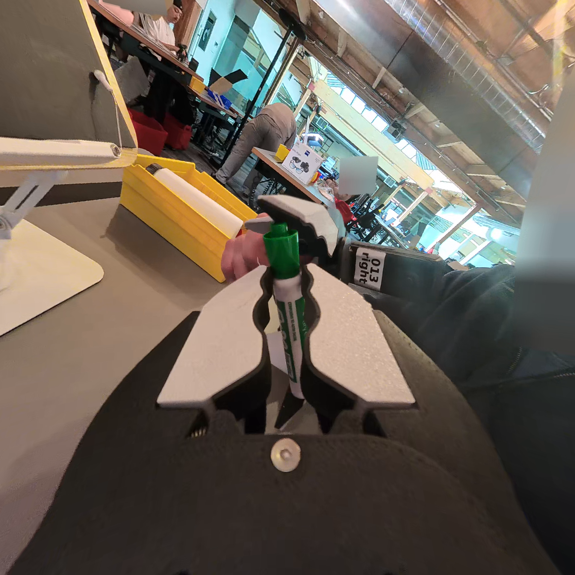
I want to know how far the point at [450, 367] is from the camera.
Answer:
Roughly 13.2 inches from the viewpoint.
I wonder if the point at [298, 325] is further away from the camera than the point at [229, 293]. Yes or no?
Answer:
Yes
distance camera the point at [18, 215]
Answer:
The point at [18, 215] sits about 11.3 inches away.
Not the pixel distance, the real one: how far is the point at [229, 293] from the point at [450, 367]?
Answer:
About 14.1 inches, straight-line.
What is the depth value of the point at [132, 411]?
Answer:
Depth: 2.4 inches.
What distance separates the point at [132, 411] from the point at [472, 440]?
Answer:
approx 3.2 inches
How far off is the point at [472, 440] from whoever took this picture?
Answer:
Estimated at 2.1 inches.
